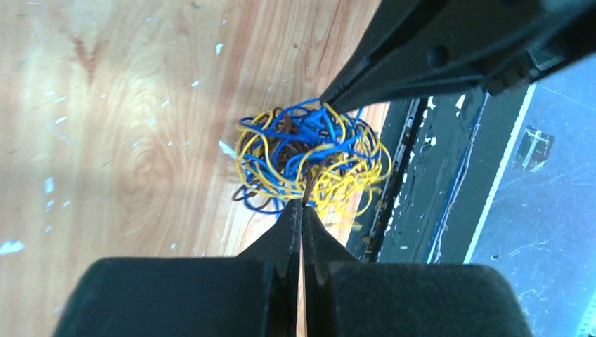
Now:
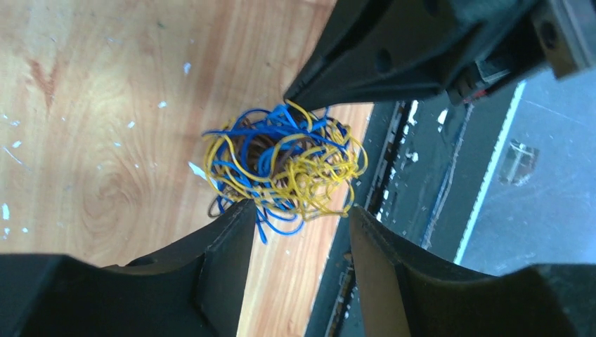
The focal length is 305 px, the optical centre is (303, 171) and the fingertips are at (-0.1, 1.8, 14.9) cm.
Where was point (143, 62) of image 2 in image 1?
[178, 41]
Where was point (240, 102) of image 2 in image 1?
[269, 82]
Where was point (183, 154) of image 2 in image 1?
[214, 132]
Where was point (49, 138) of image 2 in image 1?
[90, 114]
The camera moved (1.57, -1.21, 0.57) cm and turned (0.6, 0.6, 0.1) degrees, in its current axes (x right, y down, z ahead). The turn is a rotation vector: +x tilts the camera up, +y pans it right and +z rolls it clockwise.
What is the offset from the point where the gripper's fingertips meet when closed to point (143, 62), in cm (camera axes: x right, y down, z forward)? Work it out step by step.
In image 1: (178, 41)
Lens distortion: small
With the camera's turn undone = (178, 41) rotated by (-0.6, -0.6, -0.1) degrees = (175, 44)
Disparity in x = 175 - 143 = 32 px
Pixels from centre = 175 - 303 = -128 px
Depth = (focal length × move right - pixels from centre × move ahead) / disparity = (305 × 1.57 - (-128) × 0.57) / 32 = (478.85 - (-72.96)) / 32 = 551.81 / 32 = 17.2 cm
Right of the camera ≈ -9.1 cm
Down from the camera ≈ -6.3 cm
Offset = (right, down, depth) - fingertips = (-9.1, -6.3, 17.2) - (-0.1, 1.8, 14.9) = (-9.0, -8.1, 2.3) cm
Would the fingertips close on that exact spot? no
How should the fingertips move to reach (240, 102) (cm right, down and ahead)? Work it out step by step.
In image 1: (269, 82)
Lens distortion: small
With the camera's turn undone = (269, 82) rotated by (-0.6, -0.6, -0.1) degrees = (266, 85)
Disparity in x = 266 - 240 = 26 px
Pixels from centre = 266 - 303 = -37 px
Depth = (focal length × move right - pixels from centre × move ahead) / disparity = (305 × 1.57 - (-37) × 0.57) / 26 = (478.85 - (-21.09)) / 26 = 499.94 / 26 = 19.2 cm
Right of the camera = (x - centre x) × depth / focal length = (240 - 303) × 19.2 / 305 = -4.0 cm
Down from the camera = (y - centre y) × depth / focal length = (102 - 171) × 19.2 / 305 = -4.3 cm
Offset = (right, down, depth) - fingertips = (-4.0, -4.3, 19.2) - (-0.1, 1.8, 14.9) = (-3.9, -6.1, 4.3) cm
Would the fingertips close on that exact spot? no
